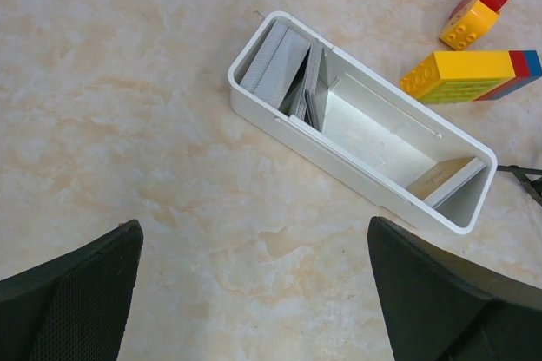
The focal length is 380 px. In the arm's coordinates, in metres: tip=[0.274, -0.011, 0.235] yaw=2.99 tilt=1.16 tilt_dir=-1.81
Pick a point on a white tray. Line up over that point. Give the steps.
White tray: pixel (385, 139)
Spot straight below the gripper: (210, 262)
Gap right in the image ≈ 0.187 m
Gap up in the image ≈ 0.137 m
Image right, in the arm's axes = (cos(yaw), sin(yaw)) = (cos(2.99), sin(2.99)) = (-0.989, 0.151)
Image up, in the arm's axes = (-sin(yaw), cos(yaw)) = (-0.151, -0.989)
Move = gap right × image right + gap up × image up = 0.187 × (-0.989, 0.151) + 0.137 × (-0.151, -0.989) = (-0.206, -0.107) m
New position = tip + move = (0.274, -0.011) + (-0.206, -0.107) = (0.068, -0.118) m
Distance to move = √((-0.206)² + (-0.107)²) = 0.232 m
Lined up before the move (within 0.02 m)? 0.232 ≥ 0.02, so no
